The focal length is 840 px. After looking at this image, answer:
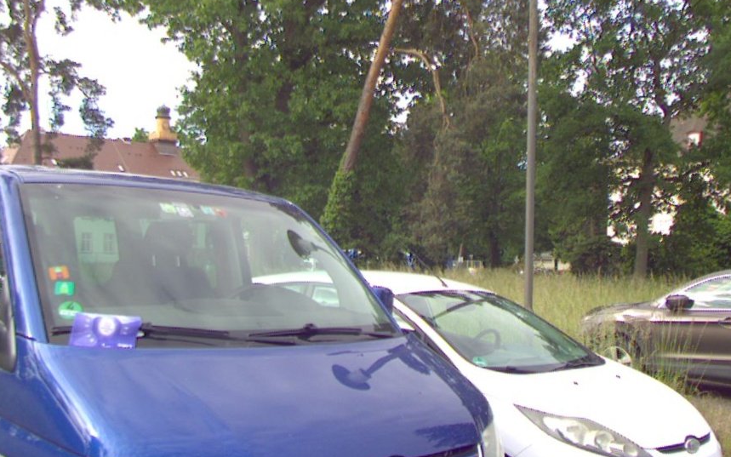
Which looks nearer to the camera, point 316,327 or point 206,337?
point 206,337

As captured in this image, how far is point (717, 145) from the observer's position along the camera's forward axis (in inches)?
1629

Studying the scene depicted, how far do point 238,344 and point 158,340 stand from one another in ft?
1.07

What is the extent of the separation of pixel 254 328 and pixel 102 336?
0.54 metres

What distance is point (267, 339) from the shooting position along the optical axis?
2982 mm

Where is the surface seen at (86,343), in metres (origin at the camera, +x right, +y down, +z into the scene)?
(-0.90, 0.36, 2.65)

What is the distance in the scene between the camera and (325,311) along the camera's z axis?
356 cm

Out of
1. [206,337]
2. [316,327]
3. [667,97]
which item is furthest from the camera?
[667,97]

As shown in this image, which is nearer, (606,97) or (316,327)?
(316,327)

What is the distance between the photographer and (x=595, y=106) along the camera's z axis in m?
39.3

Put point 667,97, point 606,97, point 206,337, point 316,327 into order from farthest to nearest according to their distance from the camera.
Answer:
point 667,97, point 606,97, point 316,327, point 206,337

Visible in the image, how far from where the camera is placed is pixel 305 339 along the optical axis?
3067 mm

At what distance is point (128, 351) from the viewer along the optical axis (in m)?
2.62

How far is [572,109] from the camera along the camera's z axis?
39690 millimetres

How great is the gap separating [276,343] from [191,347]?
0.39 meters

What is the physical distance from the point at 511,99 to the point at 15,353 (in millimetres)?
31016

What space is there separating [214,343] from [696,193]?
48086mm

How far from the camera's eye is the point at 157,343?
2709 millimetres

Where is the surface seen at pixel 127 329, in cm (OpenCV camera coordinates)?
(-80, 33, 278)

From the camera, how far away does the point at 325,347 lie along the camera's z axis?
10.0 feet

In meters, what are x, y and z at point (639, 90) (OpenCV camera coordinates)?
(11.68, -5.64, 37.20)

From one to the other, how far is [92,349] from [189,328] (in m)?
0.39

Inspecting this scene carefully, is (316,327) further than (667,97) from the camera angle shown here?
No
